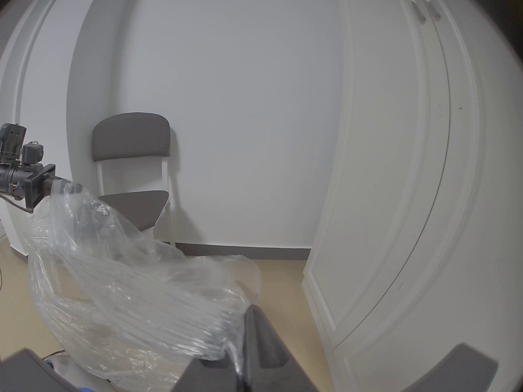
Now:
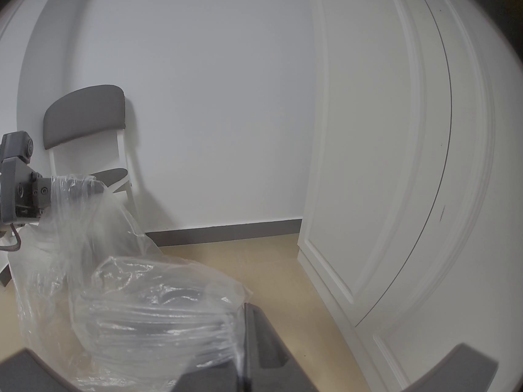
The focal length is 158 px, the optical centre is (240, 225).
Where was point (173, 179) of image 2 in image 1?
[206, 203]
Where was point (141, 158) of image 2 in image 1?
[181, 182]
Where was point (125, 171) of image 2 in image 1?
[167, 193]
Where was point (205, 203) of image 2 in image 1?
[230, 226]
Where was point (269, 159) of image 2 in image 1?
[289, 196]
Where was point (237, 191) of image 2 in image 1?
[258, 219]
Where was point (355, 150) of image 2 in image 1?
[355, 214]
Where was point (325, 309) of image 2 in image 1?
[315, 331]
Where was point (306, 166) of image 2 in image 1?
[321, 204]
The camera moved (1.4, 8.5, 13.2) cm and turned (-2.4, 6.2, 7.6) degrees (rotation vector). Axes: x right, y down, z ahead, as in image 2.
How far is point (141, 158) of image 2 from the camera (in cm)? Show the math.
Match in image 1: (181, 182)
Lens distortion: too large to triangulate
Estimated depth ≈ 58.0 cm
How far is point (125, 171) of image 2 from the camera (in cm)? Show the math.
Match in image 1: (167, 193)
Lens distortion: too large to triangulate
Estimated depth ≈ 50.0 cm
